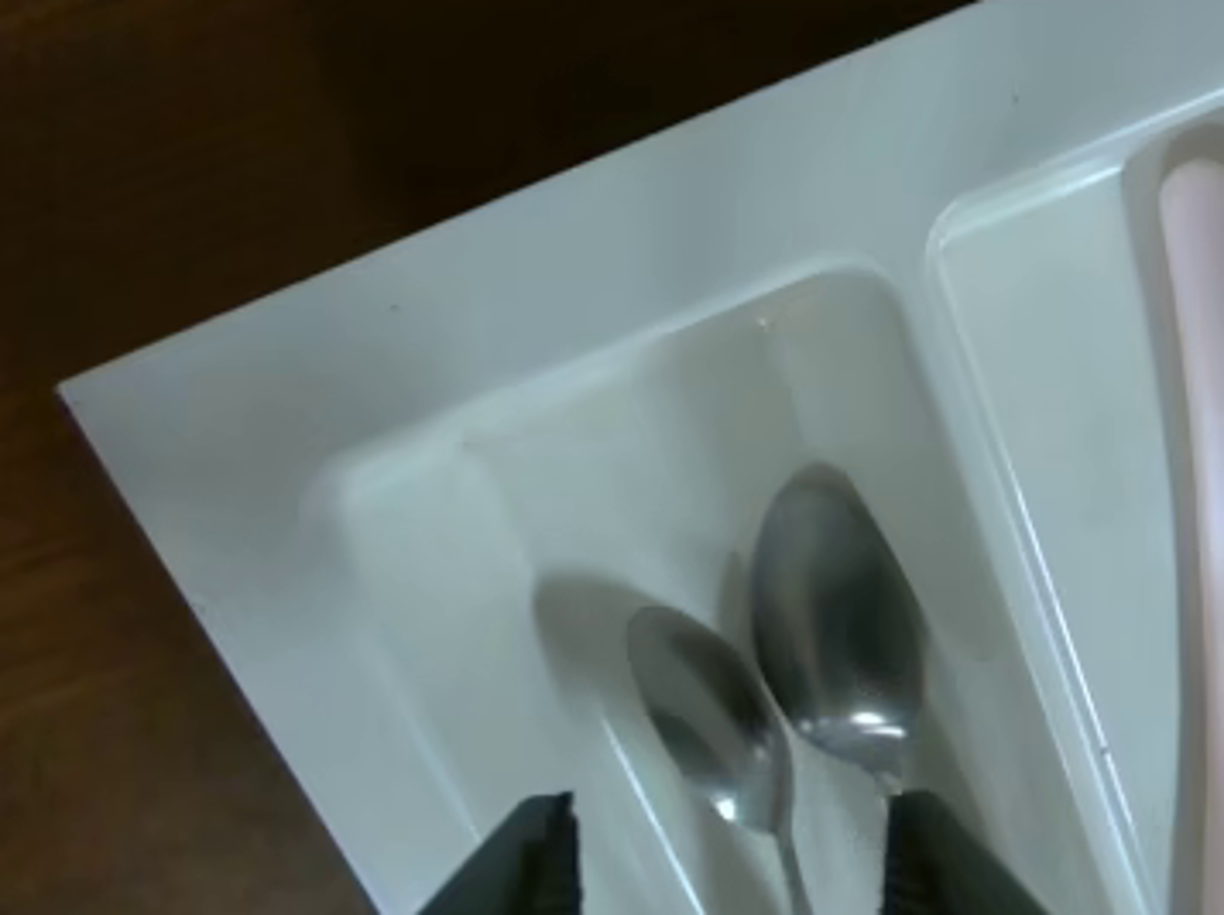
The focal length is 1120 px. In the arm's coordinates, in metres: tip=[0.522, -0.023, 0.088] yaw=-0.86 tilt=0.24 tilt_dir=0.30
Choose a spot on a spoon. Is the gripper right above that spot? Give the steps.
Spoon: at (831, 594)
Spot straight below the gripper: (683, 526)
Gap right in the picture ≈ 0.024 m
Gap up in the picture ≈ -0.012 m
Picture right, in the arm's axes = (cos(yaw), sin(yaw)) = (cos(-0.86), sin(-0.86)) = (0.652, -0.758)
Picture up, in the arm's axes = (-sin(yaw), cos(yaw)) = (0.758, 0.652)
Move = gap right × picture right + gap up × picture up = 0.024 × (0.652, -0.758) + (-0.012) × (0.758, 0.652) = (0.007, -0.026) m
New position = tip + move = (0.522, -0.023) + (0.007, -0.026) = (0.529, -0.049) m
Length of the move = √(0.007² + (-0.026)²) = 0.027 m
Lined up (within 0.02 m)? 0.027 ≥ 0.02, so no
